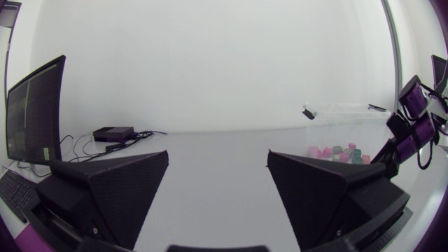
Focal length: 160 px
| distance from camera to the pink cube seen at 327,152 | 34.4 cm |
